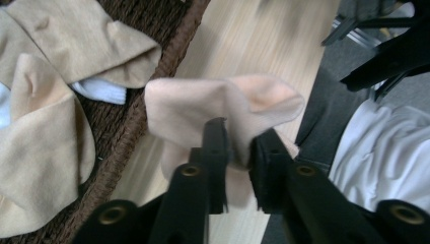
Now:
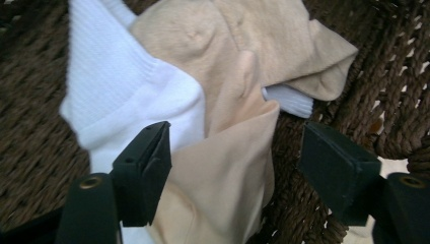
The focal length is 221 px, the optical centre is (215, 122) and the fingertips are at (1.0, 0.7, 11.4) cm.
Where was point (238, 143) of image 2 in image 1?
[25, 130]
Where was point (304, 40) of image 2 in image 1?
[99, 39]
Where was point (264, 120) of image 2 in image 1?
[51, 110]
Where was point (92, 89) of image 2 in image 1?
out of view
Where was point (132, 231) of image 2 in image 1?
out of view
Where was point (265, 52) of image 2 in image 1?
[72, 51]
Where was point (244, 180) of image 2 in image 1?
[49, 160]
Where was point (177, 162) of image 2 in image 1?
out of view
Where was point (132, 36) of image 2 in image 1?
out of view
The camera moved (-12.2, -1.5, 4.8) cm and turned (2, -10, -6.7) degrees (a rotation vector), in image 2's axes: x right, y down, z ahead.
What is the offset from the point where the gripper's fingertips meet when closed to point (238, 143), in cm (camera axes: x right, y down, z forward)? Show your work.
Same point in image 1: (25, 130)
Lens distortion: small
Corrected for the turn = (25, 130) rotated by (-2, 10, 6.7) degrees = (84, 119)
Parallax in x = 84 - 238 = -154 px
Pixels from centre = 84 - 215 = -131 px
Depth = (focal length * move right - pixels from centre * move ahead) / parallax = (221 * (-12.2) - (-131) * 4.8) / (-154) = (-2696.2 - (-628.8)) / (-154) = -2067.4 / (-154) = 13.4 cm
Right of the camera = (x - centre x) * depth / focal length = (238 - 215) * 13.4 / 221 = 1.4 cm
Down from the camera = (y - centre y) * depth / focal length = (143 - 122) * 13.4 / 221 = 1.3 cm
From the fingertips = (right, down, depth) - fingertips = (1.4, 1.3, 13.4) - (1.0, 0.7, 11.4) = (0.4, 0.6, 2.0) cm
Would the fingertips close on that exact spot? no
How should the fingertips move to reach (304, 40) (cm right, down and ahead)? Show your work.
Same point in image 1: (99, 39)
Lens distortion: small
Corrected for the turn = (99, 39) rotated by (-2, 10, 6.7) degrees = (154, 43)
Parallax in x = 154 - 304 = -150 px
Pixels from centre = 154 - 215 = -61 px
Depth = (focal length * move right - pixels from centre * move ahead) / parallax = (221 * (-12.2) - (-61) * 4.8) / (-150) = (-2696.2 - (-292.8)) / (-150) = -2403.4 / (-150) = 16.0 cm
Right of the camera = (x - centre x) * depth / focal length = (304 - 215) * 16.0 / 221 = 6.4 cm
Down from the camera = (y - centre y) * depth / focal length = (40 - 122) * 16.0 / 221 = -5.9 cm
From the fingertips = (right, down, depth) - fingertips = (6.4, -5.9, 16.0) - (1.0, 0.7, 11.4) = (5.4, -6.6, 4.6) cm
Would the fingertips close on that exact spot? no
